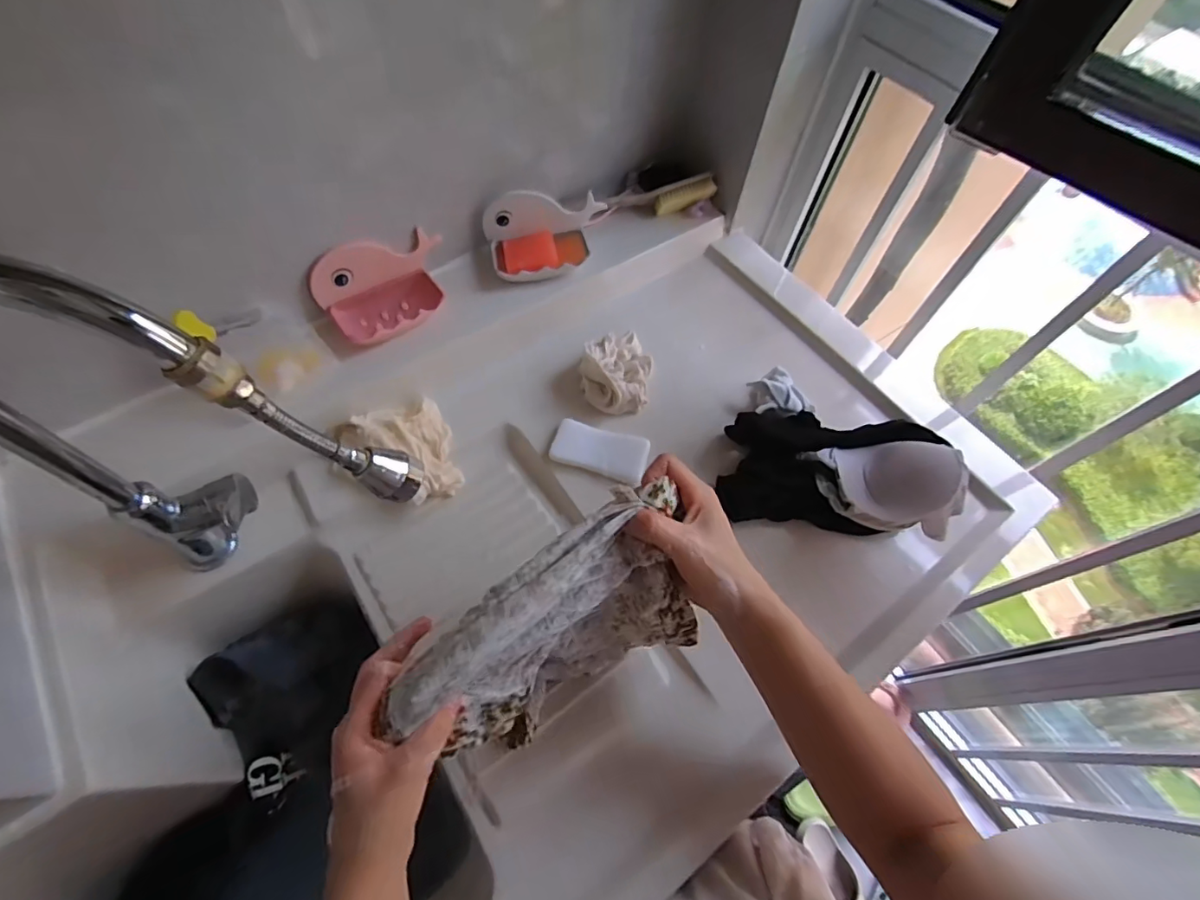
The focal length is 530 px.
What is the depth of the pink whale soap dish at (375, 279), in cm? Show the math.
Edges: (310, 269), (441, 240)
Physical size ≈ 15.6 cm
Size in the image = √((441 - 310)² + (269 - 240)²) = 134 px
Depth = focal length × physical size / size in the image = 530 × 15.6 / 134 = 61.7 cm
